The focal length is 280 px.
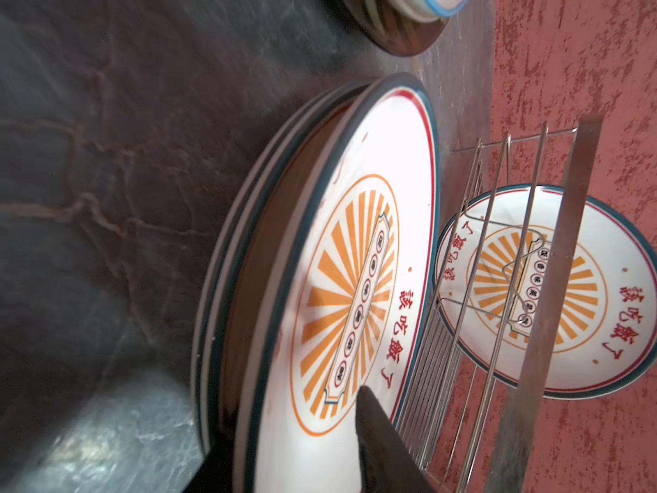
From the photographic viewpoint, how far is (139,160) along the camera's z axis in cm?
7.4

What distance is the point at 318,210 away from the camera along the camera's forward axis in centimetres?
7.3

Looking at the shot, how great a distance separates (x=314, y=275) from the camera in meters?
0.113

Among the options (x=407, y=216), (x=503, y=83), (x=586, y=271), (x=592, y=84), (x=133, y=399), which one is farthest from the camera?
(x=503, y=83)

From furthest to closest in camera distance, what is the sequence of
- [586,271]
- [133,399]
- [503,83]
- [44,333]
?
[503,83] > [586,271] > [133,399] > [44,333]

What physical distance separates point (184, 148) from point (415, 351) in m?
0.205

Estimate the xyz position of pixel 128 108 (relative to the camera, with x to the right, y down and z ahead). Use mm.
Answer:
(-54, -35, 70)

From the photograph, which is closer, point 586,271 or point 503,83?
point 586,271

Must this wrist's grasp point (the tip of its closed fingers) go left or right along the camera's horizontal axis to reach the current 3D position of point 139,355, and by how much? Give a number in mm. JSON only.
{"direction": "left", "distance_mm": 52}

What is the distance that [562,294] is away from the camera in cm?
20.6

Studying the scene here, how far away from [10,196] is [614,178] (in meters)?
0.682

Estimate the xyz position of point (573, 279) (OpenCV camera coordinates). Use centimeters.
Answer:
(22.1, 2.8, 26.8)

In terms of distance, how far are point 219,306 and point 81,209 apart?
0.042 meters

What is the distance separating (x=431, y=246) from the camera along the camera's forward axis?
222 millimetres

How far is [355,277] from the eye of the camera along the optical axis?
14.6cm

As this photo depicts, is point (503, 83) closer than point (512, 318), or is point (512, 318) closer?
point (512, 318)

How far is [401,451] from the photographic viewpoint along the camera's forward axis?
6.8 cm

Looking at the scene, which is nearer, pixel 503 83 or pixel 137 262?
pixel 137 262

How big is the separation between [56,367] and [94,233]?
3.4 centimetres

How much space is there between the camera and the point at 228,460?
6.4 cm

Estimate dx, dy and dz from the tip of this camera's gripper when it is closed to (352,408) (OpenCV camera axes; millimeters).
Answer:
(21, 37, 68)

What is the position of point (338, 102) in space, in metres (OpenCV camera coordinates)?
(0.003, -0.044, 0.091)

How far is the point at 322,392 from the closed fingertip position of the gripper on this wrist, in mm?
41

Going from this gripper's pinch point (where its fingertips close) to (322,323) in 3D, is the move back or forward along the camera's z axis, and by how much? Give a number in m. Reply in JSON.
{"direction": "forward", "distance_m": 0.032}

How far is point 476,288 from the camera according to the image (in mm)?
280

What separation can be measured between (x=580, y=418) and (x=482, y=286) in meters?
0.672

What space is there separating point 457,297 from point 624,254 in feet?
0.465
